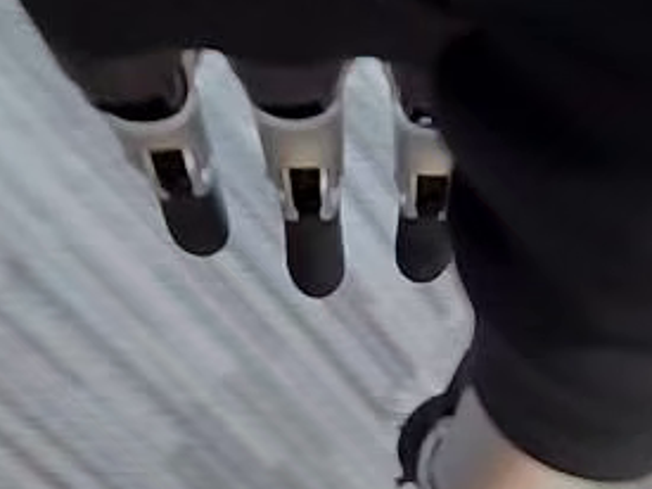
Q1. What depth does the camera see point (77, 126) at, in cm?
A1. 78.0

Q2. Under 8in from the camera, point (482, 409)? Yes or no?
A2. Yes

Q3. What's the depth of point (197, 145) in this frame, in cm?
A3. 15.3

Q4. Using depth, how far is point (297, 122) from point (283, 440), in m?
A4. 0.665

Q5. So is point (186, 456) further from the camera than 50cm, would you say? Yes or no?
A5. Yes

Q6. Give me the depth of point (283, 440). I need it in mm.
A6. 772

